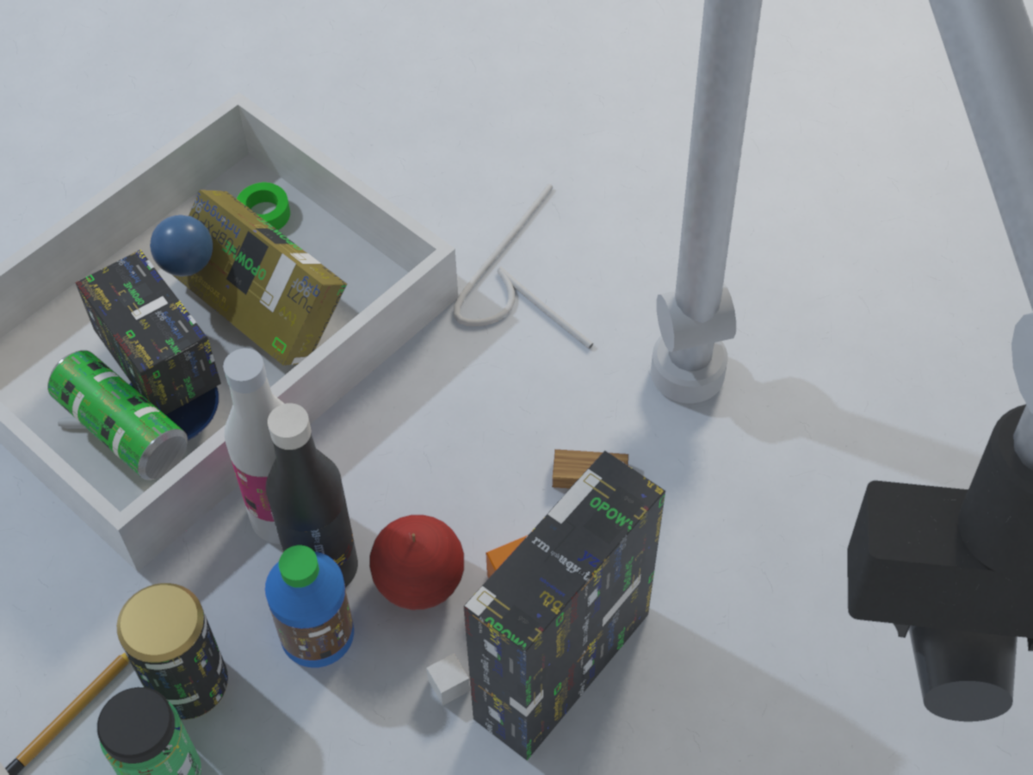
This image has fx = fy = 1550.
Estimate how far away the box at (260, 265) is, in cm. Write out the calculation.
Physical size ≈ 9.6 cm
Edges: (222, 315), (284, 235)
Apparent size = √((284 - 222)² + (315 - 235)²) = 101 px
Distance from the camera = focal length × physical size / apparent size = 1550 × 9.6 / 101 = 147.3 cm
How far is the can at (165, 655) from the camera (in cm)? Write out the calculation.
Physical size ≈ 6.3 cm
Edges: (135, 670), (212, 632)
Apparent size = √((212 - 135)² + (670 - 632)²) = 86 px
Distance from the camera = focal length × physical size / apparent size = 1550 × 6.3 / 86 = 113.5 cm
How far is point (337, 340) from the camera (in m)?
1.375
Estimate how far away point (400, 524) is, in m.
1.277
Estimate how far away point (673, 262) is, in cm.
151.6
